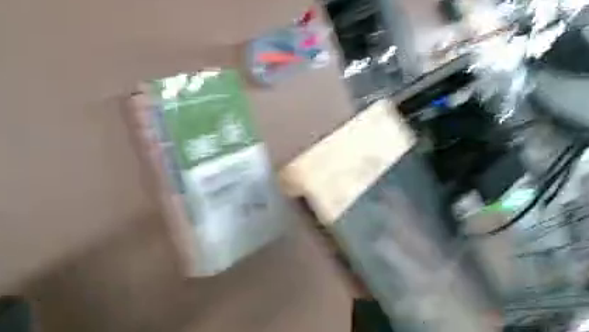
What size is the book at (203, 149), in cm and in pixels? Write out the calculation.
Actual size ≈ 23.6 cm
Opposite edges: (177, 74), (242, 257)
Size in pixels = sqrt((242 - 177)^2 + (257 - 74)^2) = 194 px
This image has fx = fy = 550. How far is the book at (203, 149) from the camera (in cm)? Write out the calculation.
Distance from the camera = focal length * actual size / size in pixels = 550 * 23.6 / 194 = 66.9 cm
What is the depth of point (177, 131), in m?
0.638
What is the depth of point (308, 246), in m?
0.870
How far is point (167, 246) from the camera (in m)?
0.631
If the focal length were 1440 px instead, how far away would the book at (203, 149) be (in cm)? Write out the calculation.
Distance from the camera = focal length * actual size / size in pixels = 1440 * 23.6 / 194 = 175.2 cm
